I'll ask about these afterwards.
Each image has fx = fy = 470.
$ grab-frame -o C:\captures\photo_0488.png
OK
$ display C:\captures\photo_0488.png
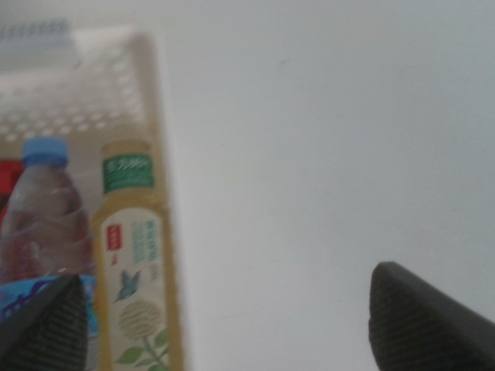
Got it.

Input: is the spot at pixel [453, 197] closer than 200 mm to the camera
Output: No.
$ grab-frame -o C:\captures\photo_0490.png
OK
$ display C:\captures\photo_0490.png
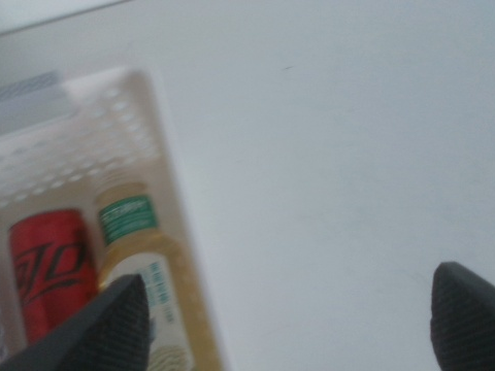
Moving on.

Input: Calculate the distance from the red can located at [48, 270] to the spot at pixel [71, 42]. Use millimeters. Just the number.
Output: 252
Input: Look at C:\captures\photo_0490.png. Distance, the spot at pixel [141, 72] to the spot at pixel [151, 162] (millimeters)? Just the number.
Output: 123
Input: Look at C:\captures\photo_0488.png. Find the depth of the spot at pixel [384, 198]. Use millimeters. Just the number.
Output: 435
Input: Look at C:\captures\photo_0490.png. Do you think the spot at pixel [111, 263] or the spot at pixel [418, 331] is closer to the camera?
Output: spot at pixel [111, 263]
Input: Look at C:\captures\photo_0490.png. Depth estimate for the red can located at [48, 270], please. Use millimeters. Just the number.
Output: 338
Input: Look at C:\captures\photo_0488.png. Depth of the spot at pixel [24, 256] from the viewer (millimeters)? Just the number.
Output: 295
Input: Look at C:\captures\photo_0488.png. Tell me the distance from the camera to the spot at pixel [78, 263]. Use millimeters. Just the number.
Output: 297
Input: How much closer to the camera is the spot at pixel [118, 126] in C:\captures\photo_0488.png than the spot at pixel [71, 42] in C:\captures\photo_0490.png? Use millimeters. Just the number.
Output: 77
